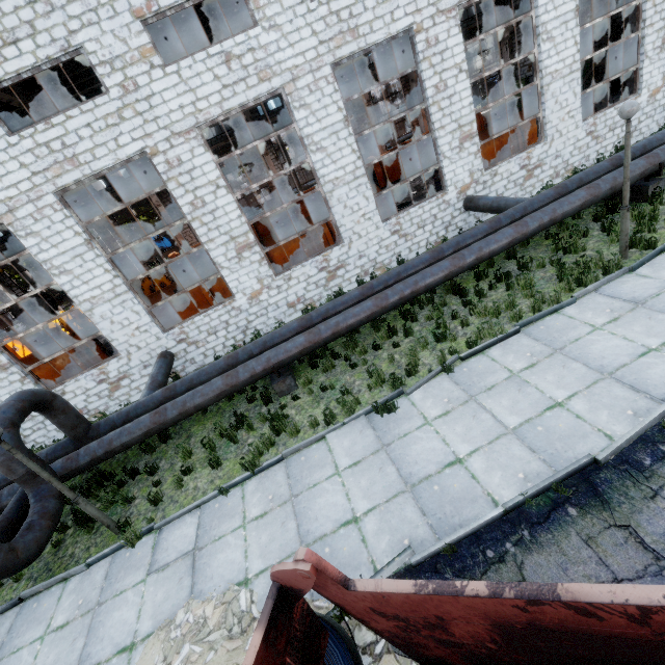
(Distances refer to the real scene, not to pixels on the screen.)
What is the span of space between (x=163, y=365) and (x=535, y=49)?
17005 mm

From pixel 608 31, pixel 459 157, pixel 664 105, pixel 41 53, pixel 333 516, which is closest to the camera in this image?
pixel 333 516

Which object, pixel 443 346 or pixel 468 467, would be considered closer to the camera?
pixel 468 467

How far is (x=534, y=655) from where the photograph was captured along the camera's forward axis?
1.87 m

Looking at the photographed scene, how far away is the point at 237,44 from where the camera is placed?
30.7 ft

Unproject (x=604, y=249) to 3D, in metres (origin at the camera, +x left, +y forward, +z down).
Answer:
(-7.25, 8.87, -2.20)

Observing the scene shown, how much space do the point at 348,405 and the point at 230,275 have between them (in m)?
6.95

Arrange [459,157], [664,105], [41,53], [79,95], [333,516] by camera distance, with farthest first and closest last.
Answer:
[79,95]
[664,105]
[459,157]
[41,53]
[333,516]

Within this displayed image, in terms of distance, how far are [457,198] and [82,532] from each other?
15.5 m

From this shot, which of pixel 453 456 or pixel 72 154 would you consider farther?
pixel 72 154

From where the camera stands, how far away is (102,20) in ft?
27.7

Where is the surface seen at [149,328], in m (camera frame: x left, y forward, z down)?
(6.48, 11.75, -0.13)

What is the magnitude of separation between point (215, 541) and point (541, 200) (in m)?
12.3

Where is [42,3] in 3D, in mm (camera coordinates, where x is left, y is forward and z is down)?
(7049, 8070, -7982)

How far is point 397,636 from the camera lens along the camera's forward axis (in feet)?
8.02

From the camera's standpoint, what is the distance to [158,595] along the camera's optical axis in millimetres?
5727

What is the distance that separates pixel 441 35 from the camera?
34.9 ft

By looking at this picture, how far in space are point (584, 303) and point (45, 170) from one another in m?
14.4

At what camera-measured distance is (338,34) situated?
9.90 metres

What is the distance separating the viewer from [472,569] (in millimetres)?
4336

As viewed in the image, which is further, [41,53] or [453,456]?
[41,53]

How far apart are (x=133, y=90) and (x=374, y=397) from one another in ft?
34.4

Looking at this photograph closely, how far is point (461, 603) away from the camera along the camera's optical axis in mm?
1733
